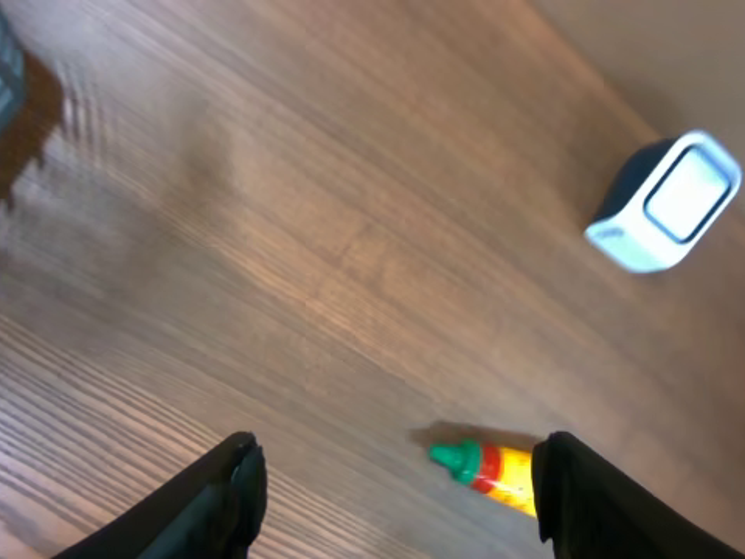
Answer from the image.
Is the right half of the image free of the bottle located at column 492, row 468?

no

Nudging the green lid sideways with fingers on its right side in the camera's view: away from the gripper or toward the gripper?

toward the gripper

